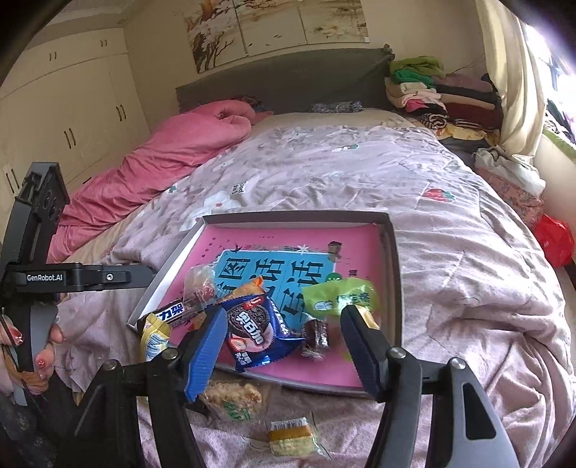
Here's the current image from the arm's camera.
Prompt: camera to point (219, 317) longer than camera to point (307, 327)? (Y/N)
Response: N

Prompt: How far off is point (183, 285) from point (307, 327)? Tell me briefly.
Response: The direct distance between point (307, 327) and point (183, 285) works out to 0.198 m.

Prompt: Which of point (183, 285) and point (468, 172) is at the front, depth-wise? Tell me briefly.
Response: Measured from the camera, the closer of point (183, 285) and point (468, 172) is point (183, 285).

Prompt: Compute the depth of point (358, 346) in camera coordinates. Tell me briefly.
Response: Point (358, 346) sits 0.086 m from the camera.

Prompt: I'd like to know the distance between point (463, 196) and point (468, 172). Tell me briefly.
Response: The 3D distance between point (463, 196) and point (468, 172) comes to 0.177 m.

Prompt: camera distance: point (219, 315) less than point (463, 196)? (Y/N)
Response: Y

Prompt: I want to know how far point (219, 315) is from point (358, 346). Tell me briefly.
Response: The 3D distance between point (219, 315) and point (358, 346) comes to 0.068 m.

